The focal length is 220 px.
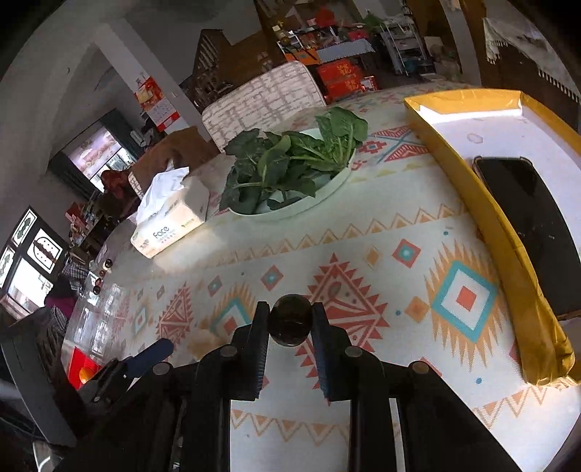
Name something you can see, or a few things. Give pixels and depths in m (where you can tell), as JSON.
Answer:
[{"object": "patterned table", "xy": [363, 236], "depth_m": 0.175}, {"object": "black phone", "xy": [527, 203]}, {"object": "yellow-rimmed tray", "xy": [483, 203]}]

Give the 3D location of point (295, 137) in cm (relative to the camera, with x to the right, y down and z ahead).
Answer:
(0.9, -11.3, 20.3)

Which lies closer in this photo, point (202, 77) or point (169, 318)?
point (169, 318)

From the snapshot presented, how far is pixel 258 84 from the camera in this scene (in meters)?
0.577

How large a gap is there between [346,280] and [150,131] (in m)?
3.105

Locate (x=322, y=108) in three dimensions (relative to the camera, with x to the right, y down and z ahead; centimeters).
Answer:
(7.8, -31.7, 42.0)

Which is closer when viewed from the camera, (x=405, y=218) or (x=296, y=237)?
(x=405, y=218)

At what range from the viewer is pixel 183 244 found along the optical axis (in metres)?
0.317

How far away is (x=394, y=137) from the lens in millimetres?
235

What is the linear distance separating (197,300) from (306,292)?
0.418 ft

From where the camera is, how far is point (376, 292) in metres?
0.143

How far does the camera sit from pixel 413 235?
15.3cm

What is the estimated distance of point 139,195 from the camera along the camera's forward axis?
87.8 cm

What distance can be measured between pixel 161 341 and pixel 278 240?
0.519 ft

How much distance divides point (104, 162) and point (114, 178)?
297.4cm

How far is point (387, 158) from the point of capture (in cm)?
21.8

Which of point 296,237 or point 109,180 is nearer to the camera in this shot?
point 296,237

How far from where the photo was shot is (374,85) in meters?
1.834
